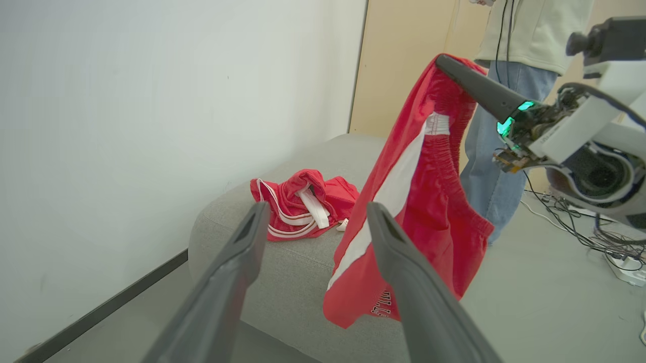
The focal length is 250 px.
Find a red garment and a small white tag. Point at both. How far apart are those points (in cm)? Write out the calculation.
Red garment: at (310, 200), depth ≈ 49.5 cm
Small white tag: at (436, 120), depth ≈ 25.9 cm
Gap across the image ≈ 17.4 cm
Depth gap = 49.5 - 25.9 = 23.6 cm
Straight-line distance = √(gap across the image² + depth gap²) = √(17.4² + 23.6²) = 29.3 cm
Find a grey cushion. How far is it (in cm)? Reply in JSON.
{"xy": [283, 301], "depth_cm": 50.1}
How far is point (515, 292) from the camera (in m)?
0.90
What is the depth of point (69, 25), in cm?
45.8
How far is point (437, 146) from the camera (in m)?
0.27
